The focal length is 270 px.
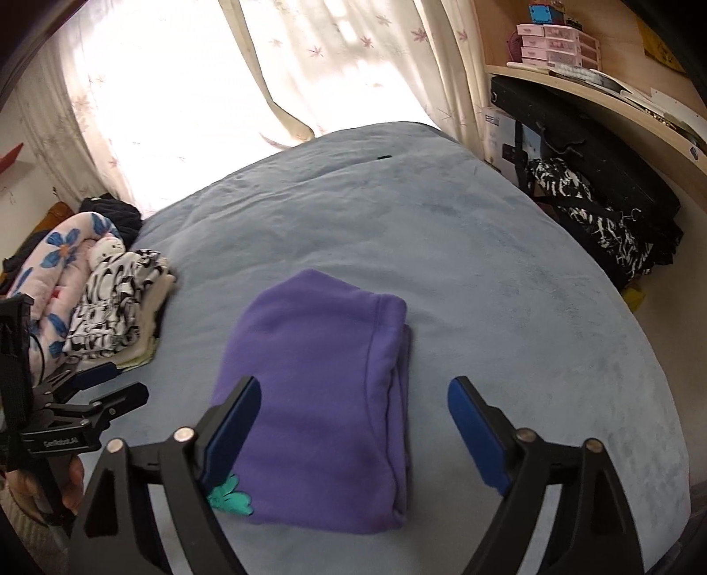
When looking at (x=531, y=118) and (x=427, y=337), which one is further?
(x=531, y=118)

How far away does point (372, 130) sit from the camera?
88.4 cm

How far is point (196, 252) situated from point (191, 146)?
2.322ft

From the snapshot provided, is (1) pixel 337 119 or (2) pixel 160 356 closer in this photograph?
(2) pixel 160 356

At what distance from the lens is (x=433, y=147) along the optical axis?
2.271 feet

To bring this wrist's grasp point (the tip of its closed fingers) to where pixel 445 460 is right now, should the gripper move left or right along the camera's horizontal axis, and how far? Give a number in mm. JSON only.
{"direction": "right", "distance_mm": 99}

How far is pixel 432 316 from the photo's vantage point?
37.5 cm

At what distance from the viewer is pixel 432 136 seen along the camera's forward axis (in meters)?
0.76

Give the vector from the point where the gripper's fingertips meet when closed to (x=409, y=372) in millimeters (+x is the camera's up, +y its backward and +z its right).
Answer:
(-48, -204, 67)

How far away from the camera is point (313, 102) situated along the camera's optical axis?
0.90m

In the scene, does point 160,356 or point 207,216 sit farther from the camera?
point 207,216

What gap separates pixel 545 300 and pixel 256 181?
941 mm

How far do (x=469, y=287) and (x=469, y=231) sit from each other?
132 mm

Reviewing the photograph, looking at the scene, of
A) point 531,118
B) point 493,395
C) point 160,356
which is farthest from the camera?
point 531,118

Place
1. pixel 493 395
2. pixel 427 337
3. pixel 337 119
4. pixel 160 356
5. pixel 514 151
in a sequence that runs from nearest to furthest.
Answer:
pixel 493 395, pixel 427 337, pixel 160 356, pixel 514 151, pixel 337 119

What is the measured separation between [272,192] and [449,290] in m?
0.62

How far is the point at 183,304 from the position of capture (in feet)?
1.75

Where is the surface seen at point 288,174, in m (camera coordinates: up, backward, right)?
(0.435, -0.813, -0.223)

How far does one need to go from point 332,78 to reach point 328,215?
776 mm

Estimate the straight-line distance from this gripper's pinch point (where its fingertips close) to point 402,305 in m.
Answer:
0.21

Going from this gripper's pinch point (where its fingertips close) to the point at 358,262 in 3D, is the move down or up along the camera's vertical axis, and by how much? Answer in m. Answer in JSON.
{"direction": "up", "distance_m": 0.112}

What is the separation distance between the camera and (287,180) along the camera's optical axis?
0.78 meters

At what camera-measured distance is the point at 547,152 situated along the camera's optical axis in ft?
2.06

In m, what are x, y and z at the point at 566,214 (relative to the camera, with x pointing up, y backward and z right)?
(0.255, -0.563, 0.593)

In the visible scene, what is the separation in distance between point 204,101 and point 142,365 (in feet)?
3.51

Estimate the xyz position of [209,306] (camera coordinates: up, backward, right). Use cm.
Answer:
(-0.2, -50.2, -30.0)

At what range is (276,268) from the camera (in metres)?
0.52
